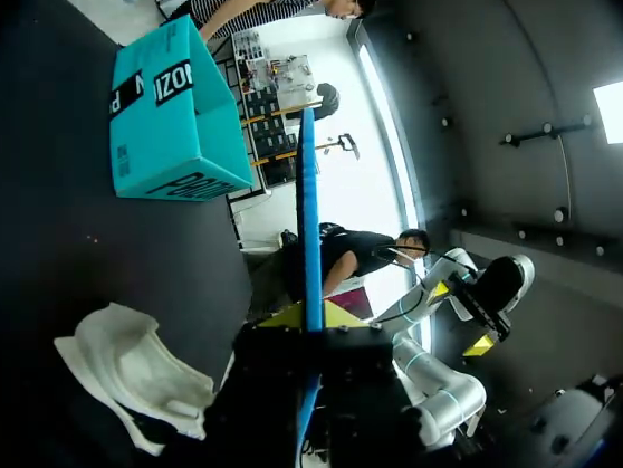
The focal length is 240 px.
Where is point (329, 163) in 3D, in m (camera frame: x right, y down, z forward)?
(0.259, -0.979, 3.180)

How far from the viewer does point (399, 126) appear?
9.470 ft

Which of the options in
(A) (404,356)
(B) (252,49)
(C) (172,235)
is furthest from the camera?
(B) (252,49)

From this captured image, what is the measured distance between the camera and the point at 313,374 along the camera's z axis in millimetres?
86

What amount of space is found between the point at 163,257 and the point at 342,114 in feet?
11.030

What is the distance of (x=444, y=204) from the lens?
3.226m

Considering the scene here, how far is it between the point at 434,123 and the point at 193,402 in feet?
12.735

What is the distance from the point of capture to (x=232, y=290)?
2.260 ft

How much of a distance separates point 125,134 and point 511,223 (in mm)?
3403

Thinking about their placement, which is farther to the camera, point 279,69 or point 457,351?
point 457,351

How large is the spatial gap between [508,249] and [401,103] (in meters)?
2.739

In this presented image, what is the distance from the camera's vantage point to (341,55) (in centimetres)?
300.2

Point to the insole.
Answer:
(309, 215)

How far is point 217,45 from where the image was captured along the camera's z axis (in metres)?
2.424

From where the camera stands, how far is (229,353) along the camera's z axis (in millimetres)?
513

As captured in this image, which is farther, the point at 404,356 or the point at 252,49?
the point at 252,49

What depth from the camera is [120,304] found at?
22.1 centimetres

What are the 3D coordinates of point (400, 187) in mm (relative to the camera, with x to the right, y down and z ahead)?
(1311, -679, 3254)
